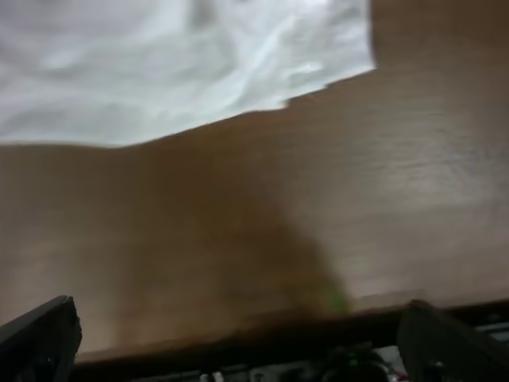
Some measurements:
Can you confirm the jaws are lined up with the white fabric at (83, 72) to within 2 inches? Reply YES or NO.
NO
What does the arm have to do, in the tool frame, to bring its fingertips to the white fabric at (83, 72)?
left by 3.9 inches; up by 1.9 inches; forward by 6.1 inches
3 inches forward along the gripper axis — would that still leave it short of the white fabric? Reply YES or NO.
YES
